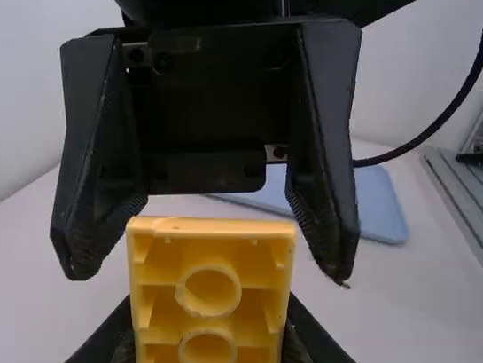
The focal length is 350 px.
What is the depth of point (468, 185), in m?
0.67
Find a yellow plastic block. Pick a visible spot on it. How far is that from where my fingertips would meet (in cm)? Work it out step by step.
Where the fingertips would meet: pixel (208, 304), depth ≈ 9.5 cm
Yellow plastic block: pixel (210, 280), depth ≈ 7.3 cm
Forward = object depth - fingertip depth = 7.3 - 9.5 = -2.2 cm
Right of the fingertips ≈ 0.0 cm
Down from the fingertips ≈ -1.3 cm
Total distance = √(forward² + right² + down²) = √((-2.2)² + 0.0² + (-1.3)²) = 2.6 cm
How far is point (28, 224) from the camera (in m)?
0.46
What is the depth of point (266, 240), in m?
0.07
